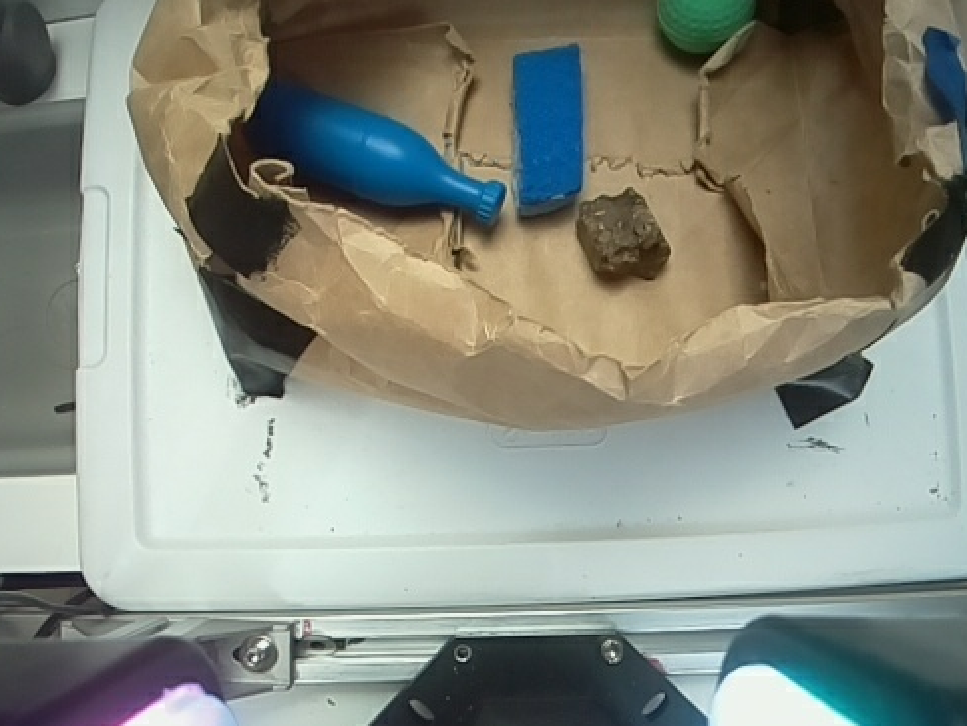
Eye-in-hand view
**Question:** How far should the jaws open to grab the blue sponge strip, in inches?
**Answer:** 1.1

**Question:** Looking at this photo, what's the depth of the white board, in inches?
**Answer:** 10.7

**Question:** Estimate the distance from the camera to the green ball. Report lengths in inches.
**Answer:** 10.0

